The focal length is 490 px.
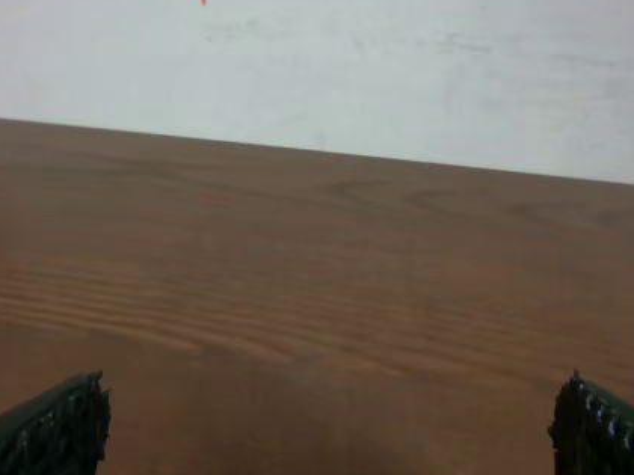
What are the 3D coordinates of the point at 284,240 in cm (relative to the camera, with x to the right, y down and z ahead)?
(-2.9, 0.3, 44.5)

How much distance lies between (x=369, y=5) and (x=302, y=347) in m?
0.381

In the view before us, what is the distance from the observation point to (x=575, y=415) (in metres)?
0.087

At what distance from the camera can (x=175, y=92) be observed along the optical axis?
1.970ft

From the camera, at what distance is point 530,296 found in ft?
1.292

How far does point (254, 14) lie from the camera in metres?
0.541

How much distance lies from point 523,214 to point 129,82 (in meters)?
0.485

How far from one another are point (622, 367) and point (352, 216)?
0.261 metres

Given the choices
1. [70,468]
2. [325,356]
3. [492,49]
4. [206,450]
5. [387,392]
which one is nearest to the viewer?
[70,468]

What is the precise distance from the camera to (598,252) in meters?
0.455

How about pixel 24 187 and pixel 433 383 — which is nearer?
pixel 433 383

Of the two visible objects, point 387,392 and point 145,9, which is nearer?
point 387,392

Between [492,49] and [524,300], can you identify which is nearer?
[524,300]

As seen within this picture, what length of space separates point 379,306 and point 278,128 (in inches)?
12.41

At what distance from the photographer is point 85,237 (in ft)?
1.426

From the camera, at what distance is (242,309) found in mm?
366

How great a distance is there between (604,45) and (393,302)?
0.386 metres

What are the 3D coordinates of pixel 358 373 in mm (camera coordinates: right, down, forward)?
(27, 88, 319)

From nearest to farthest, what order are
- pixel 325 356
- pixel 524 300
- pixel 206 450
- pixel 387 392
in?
1. pixel 206 450
2. pixel 387 392
3. pixel 325 356
4. pixel 524 300

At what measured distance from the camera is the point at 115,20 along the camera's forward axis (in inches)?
22.17

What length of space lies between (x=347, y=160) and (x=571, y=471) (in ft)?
1.754

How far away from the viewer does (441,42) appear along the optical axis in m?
0.533

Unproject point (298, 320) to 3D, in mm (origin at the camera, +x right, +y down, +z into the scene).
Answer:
(-13, 60, 359)
